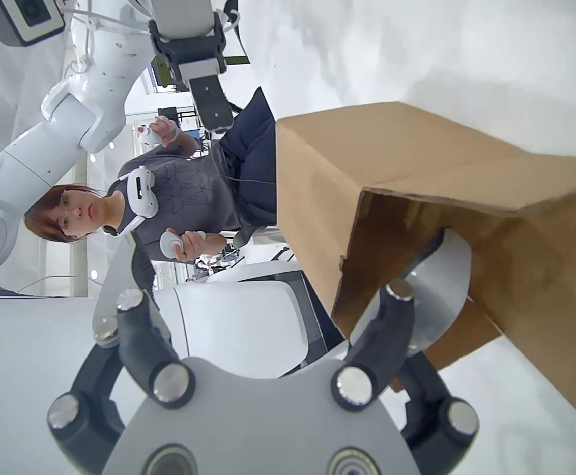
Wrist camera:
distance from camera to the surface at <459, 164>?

It's about 8.1 centimetres away.

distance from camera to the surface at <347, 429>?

It's about 5.4 centimetres away.

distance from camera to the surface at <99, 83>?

It's about 29.1 centimetres away.

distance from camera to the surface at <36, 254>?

It's about 303.8 centimetres away.

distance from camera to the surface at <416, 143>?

It's about 9.5 centimetres away.

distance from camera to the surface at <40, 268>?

It's about 304.1 centimetres away.

